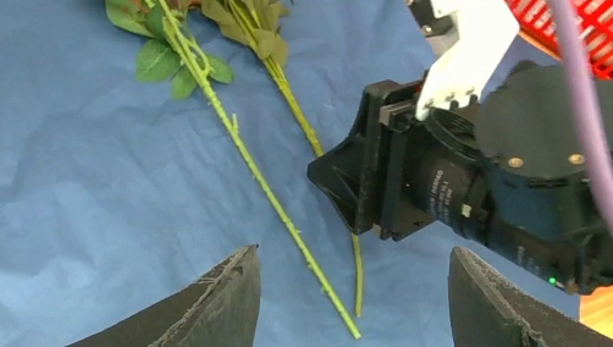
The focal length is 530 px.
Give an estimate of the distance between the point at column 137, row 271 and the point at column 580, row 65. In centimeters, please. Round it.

28 centimeters

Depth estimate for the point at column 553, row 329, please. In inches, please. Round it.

3 inches

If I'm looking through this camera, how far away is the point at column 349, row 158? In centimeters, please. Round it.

35 centimeters

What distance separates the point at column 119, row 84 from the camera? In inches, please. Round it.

16 inches

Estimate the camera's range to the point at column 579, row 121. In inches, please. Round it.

7 inches

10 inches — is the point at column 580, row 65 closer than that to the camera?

yes

